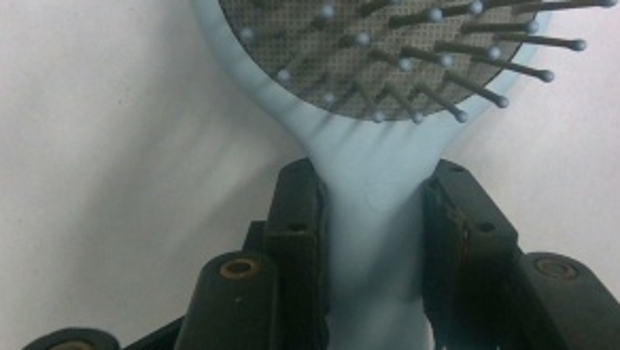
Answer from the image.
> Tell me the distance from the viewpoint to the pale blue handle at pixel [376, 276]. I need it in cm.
8.5 centimeters
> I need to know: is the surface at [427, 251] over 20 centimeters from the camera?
no
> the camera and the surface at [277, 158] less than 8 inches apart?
yes
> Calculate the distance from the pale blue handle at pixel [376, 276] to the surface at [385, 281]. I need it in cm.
0.2 centimeters
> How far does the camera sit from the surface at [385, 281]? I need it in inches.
3.4 inches
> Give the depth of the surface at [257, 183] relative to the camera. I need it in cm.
10.9 centimeters
